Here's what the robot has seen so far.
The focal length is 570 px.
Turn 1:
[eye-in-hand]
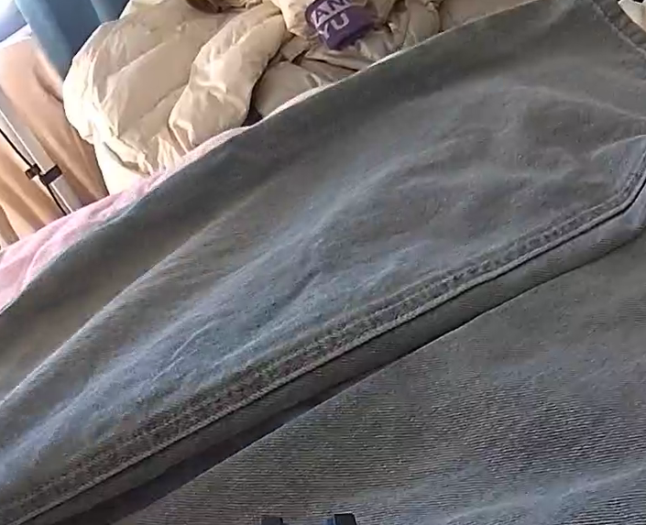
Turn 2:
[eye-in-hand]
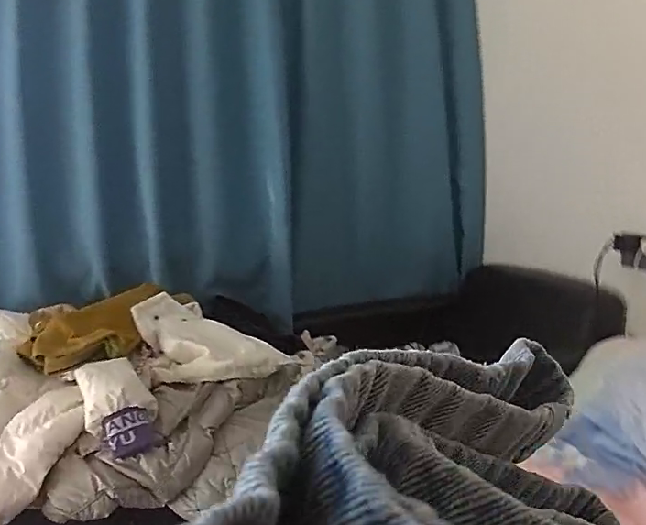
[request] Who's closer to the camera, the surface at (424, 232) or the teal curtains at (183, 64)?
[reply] the teal curtains at (183, 64)
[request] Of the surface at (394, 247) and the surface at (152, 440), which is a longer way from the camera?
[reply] the surface at (394, 247)
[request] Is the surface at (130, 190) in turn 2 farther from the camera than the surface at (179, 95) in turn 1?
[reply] yes
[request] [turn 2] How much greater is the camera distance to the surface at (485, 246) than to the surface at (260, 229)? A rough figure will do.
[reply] 30 centimetres
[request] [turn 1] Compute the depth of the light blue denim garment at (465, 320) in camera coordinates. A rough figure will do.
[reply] 22 centimetres
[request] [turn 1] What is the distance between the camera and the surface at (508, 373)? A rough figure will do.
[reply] 19 centimetres
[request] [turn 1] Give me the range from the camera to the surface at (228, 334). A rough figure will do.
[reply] 24 centimetres
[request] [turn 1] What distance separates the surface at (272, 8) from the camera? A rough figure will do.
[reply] 88 centimetres
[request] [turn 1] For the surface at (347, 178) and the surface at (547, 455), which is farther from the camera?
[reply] the surface at (347, 178)
